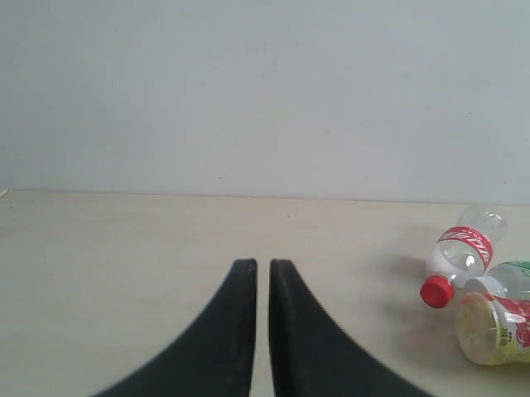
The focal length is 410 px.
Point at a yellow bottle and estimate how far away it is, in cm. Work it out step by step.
Location: (492, 322)
Opposite edges: (493, 296), (493, 365)
Apparent size = 365 - 296 = 69 px
True size ≈ 5.9 cm
Distance = focal length · true size / apparent size = 410 · 5.9 / 69 = 35.1 cm
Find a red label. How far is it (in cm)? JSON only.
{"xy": [466, 235], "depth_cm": 48.6}
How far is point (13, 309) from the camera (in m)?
0.432
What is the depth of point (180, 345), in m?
0.073
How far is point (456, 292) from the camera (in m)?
0.488
